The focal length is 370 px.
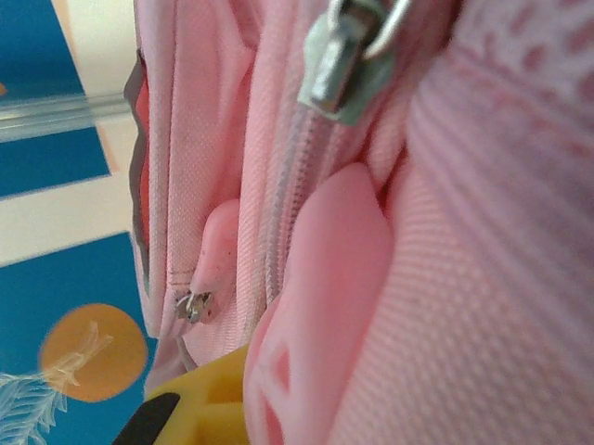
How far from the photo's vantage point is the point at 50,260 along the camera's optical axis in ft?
2.036

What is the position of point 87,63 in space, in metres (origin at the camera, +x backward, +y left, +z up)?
(-0.555, 0.319, 0.245)

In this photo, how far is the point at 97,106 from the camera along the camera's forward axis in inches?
26.09

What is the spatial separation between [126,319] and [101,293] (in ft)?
0.208

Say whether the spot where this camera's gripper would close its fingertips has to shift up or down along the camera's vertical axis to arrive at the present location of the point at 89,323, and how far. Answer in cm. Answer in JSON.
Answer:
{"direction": "down", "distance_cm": 14.1}

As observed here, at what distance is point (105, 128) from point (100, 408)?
0.499 metres

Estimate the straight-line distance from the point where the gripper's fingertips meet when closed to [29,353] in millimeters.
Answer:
688

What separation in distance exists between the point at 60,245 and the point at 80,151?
17.3 cm

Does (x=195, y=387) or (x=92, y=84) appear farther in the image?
(x=92, y=84)

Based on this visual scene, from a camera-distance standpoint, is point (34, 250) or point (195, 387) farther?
point (34, 250)

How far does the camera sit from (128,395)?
632mm

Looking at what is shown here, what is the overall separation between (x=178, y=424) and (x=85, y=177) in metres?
0.712

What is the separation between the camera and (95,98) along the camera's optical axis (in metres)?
0.656

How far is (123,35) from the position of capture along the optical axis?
0.517 m

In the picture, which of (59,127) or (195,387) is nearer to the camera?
(195,387)

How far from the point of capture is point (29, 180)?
62.6 centimetres

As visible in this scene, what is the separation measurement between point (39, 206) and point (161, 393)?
705 mm

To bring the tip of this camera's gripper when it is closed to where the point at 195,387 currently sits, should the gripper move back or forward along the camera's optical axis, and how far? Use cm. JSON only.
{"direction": "back", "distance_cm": 2.9}

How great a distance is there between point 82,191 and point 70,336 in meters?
0.254

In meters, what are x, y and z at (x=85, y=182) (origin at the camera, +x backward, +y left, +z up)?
(-0.657, 0.380, 0.073)

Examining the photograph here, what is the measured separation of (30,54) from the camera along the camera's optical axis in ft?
1.632

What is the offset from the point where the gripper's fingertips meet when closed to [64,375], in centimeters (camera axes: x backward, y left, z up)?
(-51.0, 38.8, -22.2)

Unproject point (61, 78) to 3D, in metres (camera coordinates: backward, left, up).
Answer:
(-0.571, 0.369, 0.228)

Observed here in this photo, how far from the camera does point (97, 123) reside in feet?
2.219

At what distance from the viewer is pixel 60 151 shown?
64.9 centimetres
